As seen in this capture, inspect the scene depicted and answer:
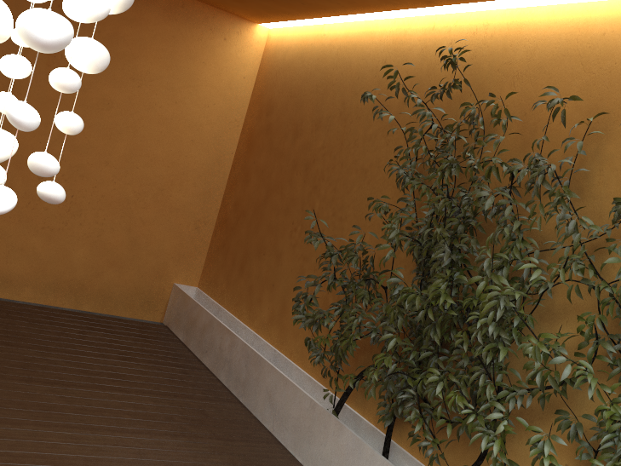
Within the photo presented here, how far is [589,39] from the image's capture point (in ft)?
12.5

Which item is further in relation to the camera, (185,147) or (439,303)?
(185,147)

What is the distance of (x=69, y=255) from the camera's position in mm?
6716

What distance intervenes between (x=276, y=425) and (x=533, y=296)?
6.98 ft

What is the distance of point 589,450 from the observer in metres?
3.24

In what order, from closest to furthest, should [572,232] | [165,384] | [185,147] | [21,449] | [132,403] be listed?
[572,232] < [21,449] < [132,403] < [165,384] < [185,147]

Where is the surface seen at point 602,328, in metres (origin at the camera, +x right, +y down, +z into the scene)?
(1.23, 0.40, 3.24)

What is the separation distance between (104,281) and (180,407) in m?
2.19

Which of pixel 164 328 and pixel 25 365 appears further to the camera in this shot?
pixel 164 328

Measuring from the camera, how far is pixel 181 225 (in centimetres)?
716

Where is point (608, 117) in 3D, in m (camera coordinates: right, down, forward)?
(1.42, -0.55, 3.61)

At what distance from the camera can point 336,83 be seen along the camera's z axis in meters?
5.87

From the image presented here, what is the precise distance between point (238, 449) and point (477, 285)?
1872mm

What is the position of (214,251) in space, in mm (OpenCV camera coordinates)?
(-919, 178, 7205)

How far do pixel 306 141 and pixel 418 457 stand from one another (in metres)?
2.78

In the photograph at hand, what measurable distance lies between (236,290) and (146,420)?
2.04 m

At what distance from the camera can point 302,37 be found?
6.53 meters

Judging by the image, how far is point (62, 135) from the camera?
647 centimetres

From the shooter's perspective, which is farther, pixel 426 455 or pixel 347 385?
pixel 347 385

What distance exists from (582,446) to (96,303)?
15.7 ft

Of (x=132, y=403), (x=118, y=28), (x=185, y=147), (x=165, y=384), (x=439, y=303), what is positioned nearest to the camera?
(x=439, y=303)

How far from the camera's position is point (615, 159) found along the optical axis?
3.53 meters

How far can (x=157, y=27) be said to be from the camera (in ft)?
21.9
